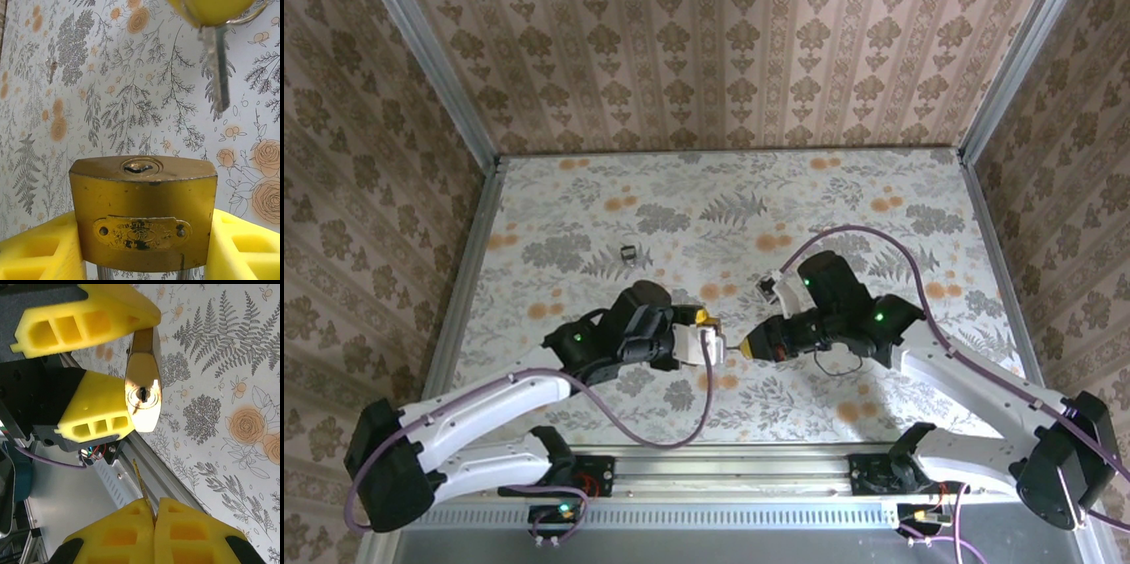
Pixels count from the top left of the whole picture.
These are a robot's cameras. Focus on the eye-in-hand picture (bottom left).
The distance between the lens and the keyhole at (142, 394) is 11cm.
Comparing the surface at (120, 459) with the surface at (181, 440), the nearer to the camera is the surface at (181, 440).
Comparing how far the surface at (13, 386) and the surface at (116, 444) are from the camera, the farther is the surface at (116, 444).
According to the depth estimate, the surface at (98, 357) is 50cm from the camera.
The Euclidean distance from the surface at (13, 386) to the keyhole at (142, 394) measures 7cm.
